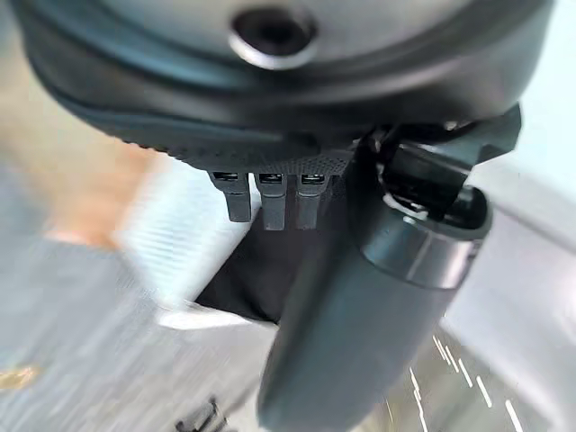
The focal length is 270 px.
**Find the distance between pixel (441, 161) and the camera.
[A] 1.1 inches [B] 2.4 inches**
B

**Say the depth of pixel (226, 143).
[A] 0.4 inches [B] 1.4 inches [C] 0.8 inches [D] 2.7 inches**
D

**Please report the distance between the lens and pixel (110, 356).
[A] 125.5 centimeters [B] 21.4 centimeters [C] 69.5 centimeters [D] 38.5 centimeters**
A

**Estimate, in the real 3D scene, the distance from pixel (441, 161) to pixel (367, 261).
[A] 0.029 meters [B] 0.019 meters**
A

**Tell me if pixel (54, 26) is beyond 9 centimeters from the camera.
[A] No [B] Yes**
A

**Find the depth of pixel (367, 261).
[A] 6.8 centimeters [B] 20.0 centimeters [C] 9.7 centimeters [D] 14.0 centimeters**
A

